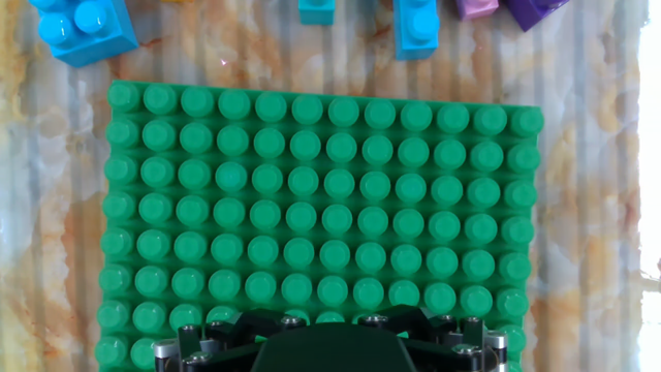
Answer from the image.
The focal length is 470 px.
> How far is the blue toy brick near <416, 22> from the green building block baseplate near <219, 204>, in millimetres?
227 mm
